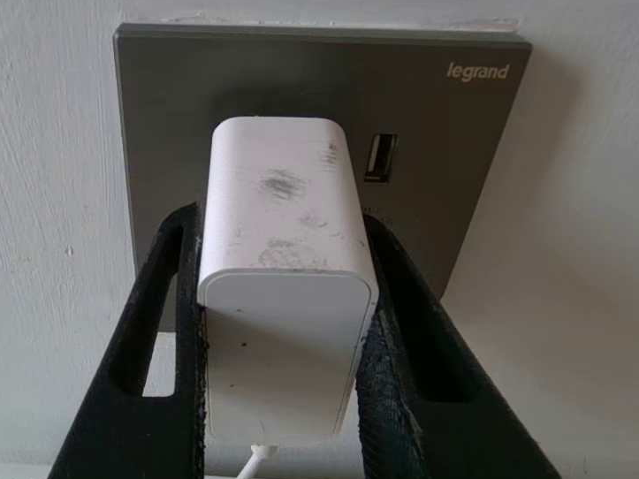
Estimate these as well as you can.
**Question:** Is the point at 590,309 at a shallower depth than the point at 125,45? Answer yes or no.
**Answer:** no

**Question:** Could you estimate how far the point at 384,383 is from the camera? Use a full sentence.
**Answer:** In this image, the depth of the point at 384,383 is roughly 91 mm.

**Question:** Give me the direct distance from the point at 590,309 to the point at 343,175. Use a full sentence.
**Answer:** The 3D distance between the point at 590,309 and the point at 343,175 comes to 114 mm.

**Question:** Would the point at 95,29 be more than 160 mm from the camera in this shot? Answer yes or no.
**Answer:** no

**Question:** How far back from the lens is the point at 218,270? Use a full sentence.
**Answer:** The camera is separated from the point at 218,270 by 91 mm.

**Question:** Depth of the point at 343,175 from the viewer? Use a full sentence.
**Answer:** Measured from the camera, the point at 343,175 is 110 mm away.

